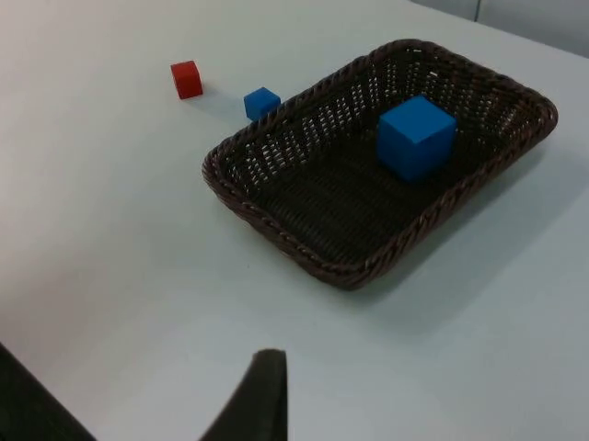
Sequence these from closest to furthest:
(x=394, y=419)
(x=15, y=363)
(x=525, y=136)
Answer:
1. (x=394, y=419)
2. (x=15, y=363)
3. (x=525, y=136)

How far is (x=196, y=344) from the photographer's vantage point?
444 millimetres

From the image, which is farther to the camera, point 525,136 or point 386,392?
point 525,136

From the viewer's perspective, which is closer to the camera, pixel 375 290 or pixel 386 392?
pixel 386 392

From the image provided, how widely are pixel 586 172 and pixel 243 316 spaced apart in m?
0.363

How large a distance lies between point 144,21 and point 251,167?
0.400 metres

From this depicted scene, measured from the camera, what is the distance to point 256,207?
0.458m

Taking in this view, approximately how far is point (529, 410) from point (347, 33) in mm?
533

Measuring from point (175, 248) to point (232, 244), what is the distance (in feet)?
0.171

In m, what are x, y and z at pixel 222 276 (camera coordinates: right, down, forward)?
(-0.062, 0.035, 0.488)

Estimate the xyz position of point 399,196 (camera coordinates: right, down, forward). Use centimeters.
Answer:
(10.0, -3.8, 52.6)

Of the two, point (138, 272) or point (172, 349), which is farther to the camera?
point (138, 272)

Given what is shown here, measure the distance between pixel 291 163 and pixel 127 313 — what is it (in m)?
0.207

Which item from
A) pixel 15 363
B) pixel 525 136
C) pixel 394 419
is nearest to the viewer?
pixel 394 419

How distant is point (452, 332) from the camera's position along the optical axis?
0.440 meters

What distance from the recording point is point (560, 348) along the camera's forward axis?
0.427 m

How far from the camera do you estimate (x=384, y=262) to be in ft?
1.378

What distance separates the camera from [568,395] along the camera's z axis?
402 millimetres

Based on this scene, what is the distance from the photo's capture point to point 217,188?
473 mm

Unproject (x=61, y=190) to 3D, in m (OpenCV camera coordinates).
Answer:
(-0.234, -0.046, 0.569)

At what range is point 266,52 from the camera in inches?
28.46

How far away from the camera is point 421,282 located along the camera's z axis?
18.62 inches

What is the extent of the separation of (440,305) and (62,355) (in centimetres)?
30.3
